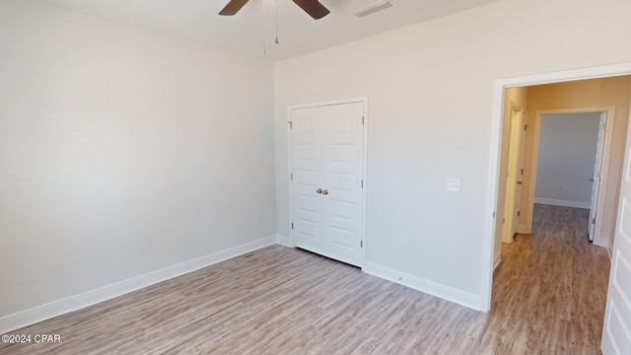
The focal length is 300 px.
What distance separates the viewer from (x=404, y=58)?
10.4 feet

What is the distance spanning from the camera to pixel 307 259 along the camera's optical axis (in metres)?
4.15

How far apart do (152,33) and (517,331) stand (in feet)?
15.0

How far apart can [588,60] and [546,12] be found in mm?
499

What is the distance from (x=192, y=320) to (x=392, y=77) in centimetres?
317

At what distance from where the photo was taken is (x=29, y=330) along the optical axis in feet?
8.43

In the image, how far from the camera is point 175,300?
3076 mm

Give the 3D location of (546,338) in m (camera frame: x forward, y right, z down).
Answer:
(2.44, 1.89, 1.32)

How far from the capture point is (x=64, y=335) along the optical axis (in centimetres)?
250

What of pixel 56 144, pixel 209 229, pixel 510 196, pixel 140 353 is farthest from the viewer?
pixel 510 196

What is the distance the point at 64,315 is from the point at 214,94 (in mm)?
2784

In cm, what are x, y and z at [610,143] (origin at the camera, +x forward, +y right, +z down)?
(438, 434, -50)

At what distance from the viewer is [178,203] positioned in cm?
361

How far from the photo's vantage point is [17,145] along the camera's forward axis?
252 cm

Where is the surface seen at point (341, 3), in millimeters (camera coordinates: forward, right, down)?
(2594, 227, -1514)

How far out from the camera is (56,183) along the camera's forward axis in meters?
2.73

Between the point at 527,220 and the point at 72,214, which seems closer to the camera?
the point at 72,214

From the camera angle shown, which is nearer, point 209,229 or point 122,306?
point 122,306

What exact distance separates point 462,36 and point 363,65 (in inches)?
43.1

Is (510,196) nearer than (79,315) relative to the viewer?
No

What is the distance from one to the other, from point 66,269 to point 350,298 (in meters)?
2.78

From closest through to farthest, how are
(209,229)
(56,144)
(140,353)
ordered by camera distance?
(140,353)
(56,144)
(209,229)

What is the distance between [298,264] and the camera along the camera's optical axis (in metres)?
3.98
